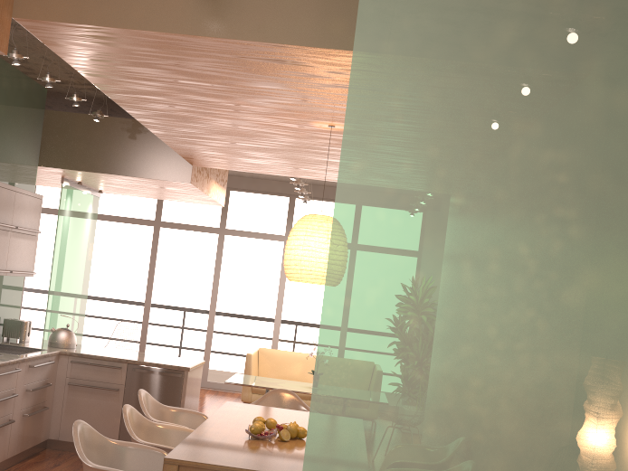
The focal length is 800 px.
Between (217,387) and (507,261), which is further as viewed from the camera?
(217,387)

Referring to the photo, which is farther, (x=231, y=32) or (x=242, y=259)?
(x=242, y=259)

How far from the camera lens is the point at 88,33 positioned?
378cm

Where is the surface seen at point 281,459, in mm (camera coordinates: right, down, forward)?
(-170, 1186, 4159)

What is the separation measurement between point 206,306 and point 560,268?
10126mm

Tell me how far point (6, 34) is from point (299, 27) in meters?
1.32

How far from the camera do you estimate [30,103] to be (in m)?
7.65

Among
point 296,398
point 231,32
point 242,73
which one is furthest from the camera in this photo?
point 296,398

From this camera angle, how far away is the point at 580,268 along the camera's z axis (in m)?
2.43

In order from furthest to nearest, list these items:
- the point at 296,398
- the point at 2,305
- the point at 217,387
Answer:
the point at 217,387
the point at 2,305
the point at 296,398

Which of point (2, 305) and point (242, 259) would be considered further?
point (242, 259)

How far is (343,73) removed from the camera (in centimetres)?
396

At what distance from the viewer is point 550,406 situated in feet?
7.89

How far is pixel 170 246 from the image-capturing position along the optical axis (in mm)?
12316

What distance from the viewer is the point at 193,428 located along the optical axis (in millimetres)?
5876

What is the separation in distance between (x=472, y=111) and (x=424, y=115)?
0.15m

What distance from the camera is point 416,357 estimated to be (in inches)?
95.8

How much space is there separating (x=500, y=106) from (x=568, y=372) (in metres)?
0.83

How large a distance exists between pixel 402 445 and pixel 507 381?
0.37 meters

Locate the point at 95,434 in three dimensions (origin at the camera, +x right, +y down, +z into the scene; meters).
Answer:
(-1.22, 1.11, 4.38)

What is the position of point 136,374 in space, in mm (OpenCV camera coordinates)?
(-1596, 1250, 7063)

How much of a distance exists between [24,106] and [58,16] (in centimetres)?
419

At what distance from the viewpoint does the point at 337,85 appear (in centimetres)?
420
